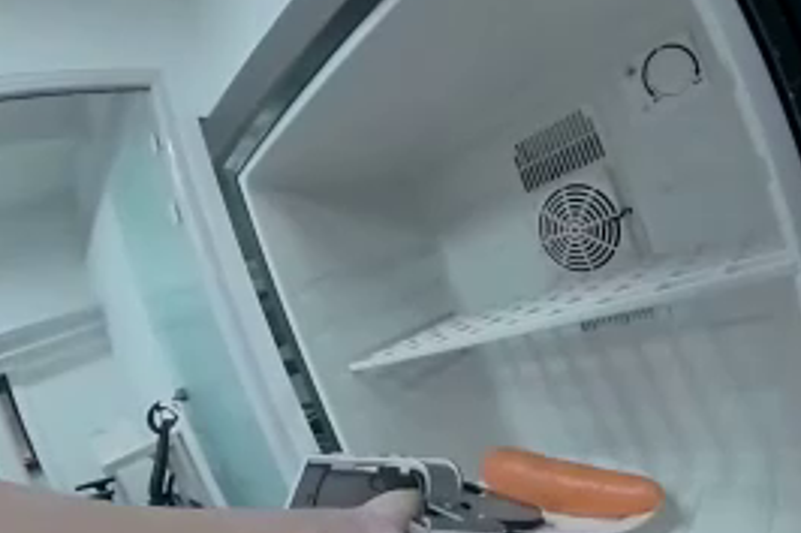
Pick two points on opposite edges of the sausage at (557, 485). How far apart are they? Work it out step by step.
Actual size ≈ 15.2 cm
Endpoints: (484, 469), (658, 507)
Apparent size = sqrt((658 - 484)^2 + (507 - 469)^2) = 178 px
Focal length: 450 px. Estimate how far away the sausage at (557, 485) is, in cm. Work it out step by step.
Depth = focal length * actual size / apparent size = 450 * 15.2 / 178 = 38.4 cm
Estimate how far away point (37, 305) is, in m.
2.130
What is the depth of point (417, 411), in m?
0.446
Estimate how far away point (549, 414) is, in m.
0.485
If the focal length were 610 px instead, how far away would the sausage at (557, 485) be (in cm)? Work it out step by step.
Depth = focal length * actual size / apparent size = 610 * 15.2 / 178 = 52.1 cm
